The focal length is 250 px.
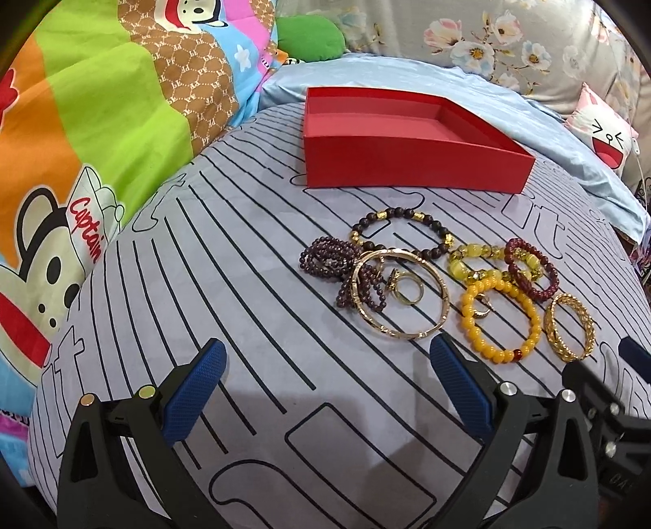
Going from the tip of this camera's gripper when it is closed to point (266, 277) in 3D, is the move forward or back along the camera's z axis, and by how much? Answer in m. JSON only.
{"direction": "forward", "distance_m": 0.022}

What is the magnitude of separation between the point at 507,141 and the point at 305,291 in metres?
0.288

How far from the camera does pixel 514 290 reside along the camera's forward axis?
0.136m

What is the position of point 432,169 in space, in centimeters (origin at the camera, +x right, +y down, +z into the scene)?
(9.6, -8.5, 19.9)

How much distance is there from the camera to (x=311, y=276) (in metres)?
0.154

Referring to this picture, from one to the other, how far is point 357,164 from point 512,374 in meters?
0.189

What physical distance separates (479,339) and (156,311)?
0.198 meters

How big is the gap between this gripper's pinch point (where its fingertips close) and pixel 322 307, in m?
0.014

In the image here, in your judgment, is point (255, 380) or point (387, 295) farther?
point (387, 295)

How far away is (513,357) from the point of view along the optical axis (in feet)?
0.353

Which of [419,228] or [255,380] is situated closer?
[255,380]

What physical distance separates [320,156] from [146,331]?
0.179 m

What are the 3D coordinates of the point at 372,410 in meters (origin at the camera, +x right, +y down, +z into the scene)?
(0.022, 0.069, 0.102)

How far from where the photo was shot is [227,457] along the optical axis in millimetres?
85

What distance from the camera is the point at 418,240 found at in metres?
0.172

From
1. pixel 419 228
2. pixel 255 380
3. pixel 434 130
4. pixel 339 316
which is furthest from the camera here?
pixel 434 130

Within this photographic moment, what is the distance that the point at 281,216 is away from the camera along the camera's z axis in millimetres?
187

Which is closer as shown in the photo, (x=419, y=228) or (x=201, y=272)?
(x=201, y=272)

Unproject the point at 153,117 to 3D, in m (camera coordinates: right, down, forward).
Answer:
(-0.219, -0.187, 0.221)

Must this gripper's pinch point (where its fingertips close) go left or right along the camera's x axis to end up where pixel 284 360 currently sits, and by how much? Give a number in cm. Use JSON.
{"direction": "left", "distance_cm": 2.1}

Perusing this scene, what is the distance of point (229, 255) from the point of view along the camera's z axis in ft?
0.539

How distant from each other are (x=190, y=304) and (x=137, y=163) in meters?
0.204

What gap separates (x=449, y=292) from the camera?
144 mm

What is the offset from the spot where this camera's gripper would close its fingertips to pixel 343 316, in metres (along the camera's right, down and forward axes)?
(0.010, -0.006, 0.005)

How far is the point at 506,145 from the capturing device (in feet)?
0.710

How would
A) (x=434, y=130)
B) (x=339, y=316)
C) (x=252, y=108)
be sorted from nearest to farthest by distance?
(x=339, y=316)
(x=434, y=130)
(x=252, y=108)

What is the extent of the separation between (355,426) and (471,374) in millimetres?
57
